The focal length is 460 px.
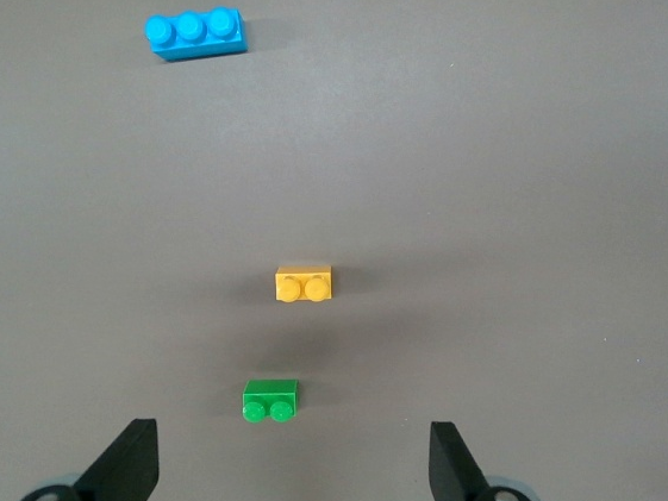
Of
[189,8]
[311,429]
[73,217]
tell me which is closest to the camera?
[189,8]

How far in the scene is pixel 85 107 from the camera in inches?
20.08

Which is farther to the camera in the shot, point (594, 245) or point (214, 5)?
point (594, 245)

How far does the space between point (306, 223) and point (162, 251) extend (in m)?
0.174

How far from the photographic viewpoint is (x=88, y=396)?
1.876ft

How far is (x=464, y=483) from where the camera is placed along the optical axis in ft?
0.395

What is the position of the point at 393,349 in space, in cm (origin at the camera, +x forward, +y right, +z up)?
(57.0, 7.3, -12.2)

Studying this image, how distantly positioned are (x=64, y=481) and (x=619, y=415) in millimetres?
722

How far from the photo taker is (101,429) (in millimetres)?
580

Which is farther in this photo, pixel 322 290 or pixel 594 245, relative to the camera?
pixel 594 245

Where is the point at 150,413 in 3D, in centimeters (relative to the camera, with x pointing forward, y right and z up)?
(57.8, -23.4, -20.8)

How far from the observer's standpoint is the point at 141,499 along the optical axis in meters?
0.150

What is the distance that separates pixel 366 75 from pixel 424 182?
0.136 m

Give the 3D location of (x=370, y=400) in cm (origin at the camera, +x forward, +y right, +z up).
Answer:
(58.2, 4.6, -19.0)

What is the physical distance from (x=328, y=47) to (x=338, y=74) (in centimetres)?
3.1

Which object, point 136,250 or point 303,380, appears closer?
point 136,250

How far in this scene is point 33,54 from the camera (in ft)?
1.636

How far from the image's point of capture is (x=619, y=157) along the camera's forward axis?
0.536 metres

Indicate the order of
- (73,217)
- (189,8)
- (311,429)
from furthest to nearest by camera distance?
(311,429) → (73,217) → (189,8)

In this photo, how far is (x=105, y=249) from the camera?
1.768 ft

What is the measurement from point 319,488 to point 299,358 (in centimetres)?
18.6

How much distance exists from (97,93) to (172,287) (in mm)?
234

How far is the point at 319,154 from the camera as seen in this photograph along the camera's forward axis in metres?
0.526
